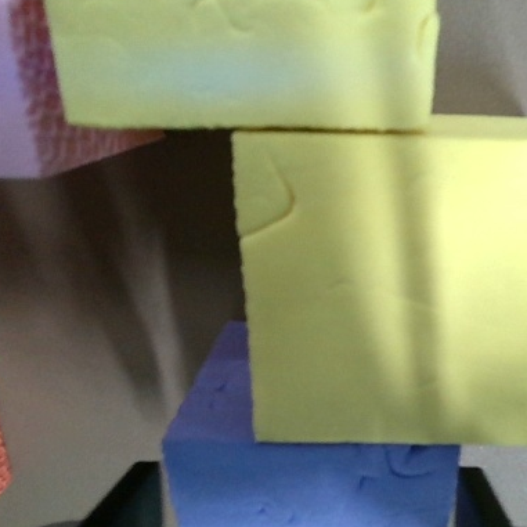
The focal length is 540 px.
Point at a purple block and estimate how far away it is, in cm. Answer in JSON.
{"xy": [313, 524], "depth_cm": 11.6}
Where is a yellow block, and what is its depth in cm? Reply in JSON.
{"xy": [422, 291], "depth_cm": 9.3}
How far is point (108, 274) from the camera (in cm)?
15.6
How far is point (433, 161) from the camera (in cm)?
8.5
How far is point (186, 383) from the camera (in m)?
0.170
